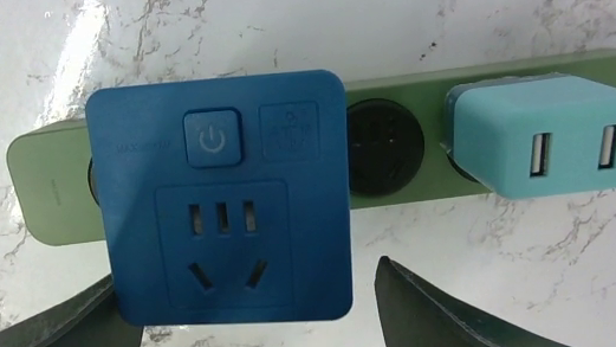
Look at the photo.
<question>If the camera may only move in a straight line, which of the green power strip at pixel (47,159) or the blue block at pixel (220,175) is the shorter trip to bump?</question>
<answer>the blue block</answer>
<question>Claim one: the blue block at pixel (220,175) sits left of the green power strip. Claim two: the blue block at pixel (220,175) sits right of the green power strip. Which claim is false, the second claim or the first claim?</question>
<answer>the first claim</answer>
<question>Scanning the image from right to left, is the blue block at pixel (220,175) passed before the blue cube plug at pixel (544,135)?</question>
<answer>no</answer>
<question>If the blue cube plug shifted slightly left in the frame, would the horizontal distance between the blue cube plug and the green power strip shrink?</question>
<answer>yes</answer>
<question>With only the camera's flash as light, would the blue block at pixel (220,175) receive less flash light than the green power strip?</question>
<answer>no</answer>
